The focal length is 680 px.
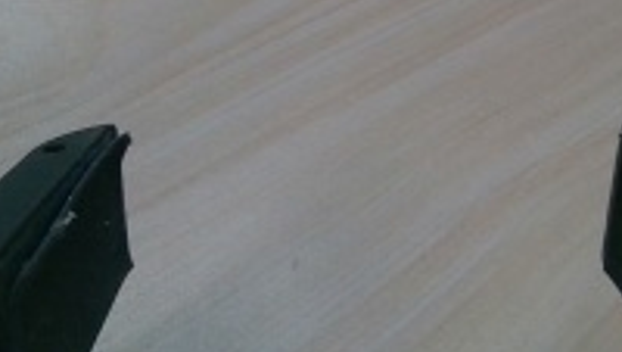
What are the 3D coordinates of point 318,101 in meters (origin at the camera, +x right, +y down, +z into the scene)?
(0.002, -0.021, 0.187)

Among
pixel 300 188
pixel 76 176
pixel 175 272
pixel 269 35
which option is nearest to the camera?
pixel 76 176

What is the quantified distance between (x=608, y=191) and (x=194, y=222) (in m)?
0.120

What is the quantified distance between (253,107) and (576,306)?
97 mm

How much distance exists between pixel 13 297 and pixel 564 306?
142 mm

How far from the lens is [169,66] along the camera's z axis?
0.181m

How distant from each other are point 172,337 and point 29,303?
0.252 feet

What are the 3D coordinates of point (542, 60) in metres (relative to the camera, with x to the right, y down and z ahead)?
(0.077, -0.038, 0.223)

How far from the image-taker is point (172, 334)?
0.467ft

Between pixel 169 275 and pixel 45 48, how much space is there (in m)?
0.071

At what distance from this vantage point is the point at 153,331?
0.141 meters

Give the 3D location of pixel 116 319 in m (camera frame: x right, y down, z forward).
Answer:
(-0.040, 0.029, 0.141)

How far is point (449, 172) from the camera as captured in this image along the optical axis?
0.186 meters

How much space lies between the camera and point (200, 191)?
0.532ft

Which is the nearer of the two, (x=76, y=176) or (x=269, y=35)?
(x=76, y=176)

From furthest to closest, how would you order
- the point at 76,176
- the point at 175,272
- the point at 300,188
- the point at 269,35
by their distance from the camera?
the point at 269,35 > the point at 300,188 > the point at 175,272 > the point at 76,176

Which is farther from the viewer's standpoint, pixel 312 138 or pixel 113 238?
pixel 312 138

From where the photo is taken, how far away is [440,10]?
22.4 centimetres

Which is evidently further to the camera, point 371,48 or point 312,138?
point 371,48

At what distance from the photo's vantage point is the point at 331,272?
0.524 feet

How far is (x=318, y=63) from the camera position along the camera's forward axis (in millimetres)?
195

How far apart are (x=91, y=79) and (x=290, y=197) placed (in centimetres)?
6.0

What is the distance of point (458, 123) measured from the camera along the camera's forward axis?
0.647 ft
